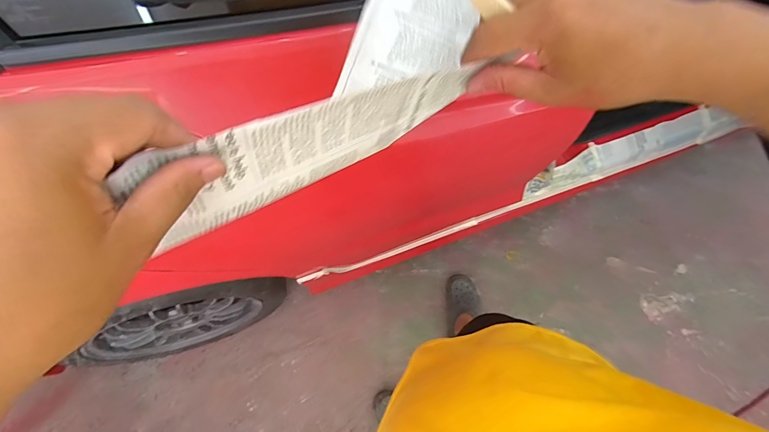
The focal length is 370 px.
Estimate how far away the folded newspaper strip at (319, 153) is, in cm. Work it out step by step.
Edges: (106, 187), (487, 62)
Physical span ~ 26.8 cm
Span in the image = sqrt((487 - 106)**2 + (187 - 62)**2) = 401 px
Distance from the camera = focal length * physical span / span in the image = 370 * 26.8 / 401 = 24.7 cm
